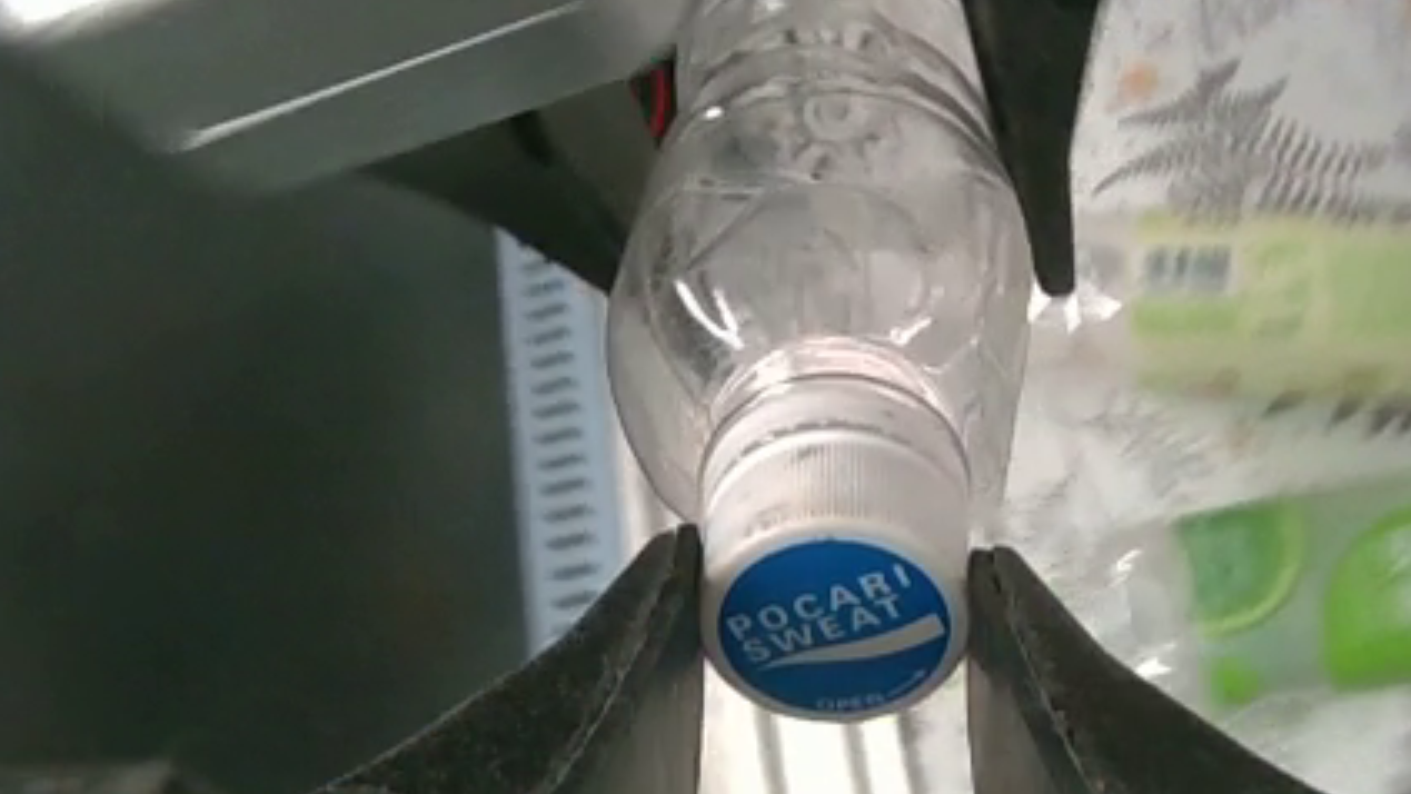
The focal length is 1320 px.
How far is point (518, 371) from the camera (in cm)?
53.0
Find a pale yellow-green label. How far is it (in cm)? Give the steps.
Location: (1255, 305)
Opposite edges: (1304, 221), (1304, 391)
Apparent size = 391 - 221 = 170 px
Actual size: about 5.2 cm
Distance = focal length * actual size / apparent size = 1320 * 5.2 / 170 = 40.4 cm
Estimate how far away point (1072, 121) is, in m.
0.193
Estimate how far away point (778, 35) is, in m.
0.202
